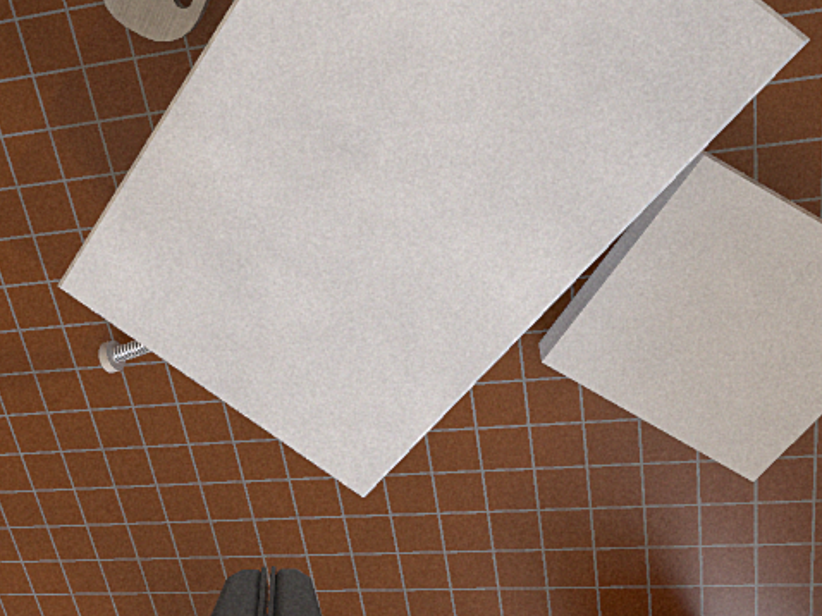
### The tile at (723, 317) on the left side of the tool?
no

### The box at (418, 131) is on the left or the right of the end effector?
That's right.

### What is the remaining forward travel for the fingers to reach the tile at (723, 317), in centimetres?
4.7 centimetres along the approach axis.

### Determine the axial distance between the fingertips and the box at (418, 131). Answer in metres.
I'd say 0.038 metres.

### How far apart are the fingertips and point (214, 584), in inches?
I'd put it at 4.1 inches.

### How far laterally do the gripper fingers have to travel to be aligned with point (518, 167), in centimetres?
Just about 4.1 centimetres to the right.

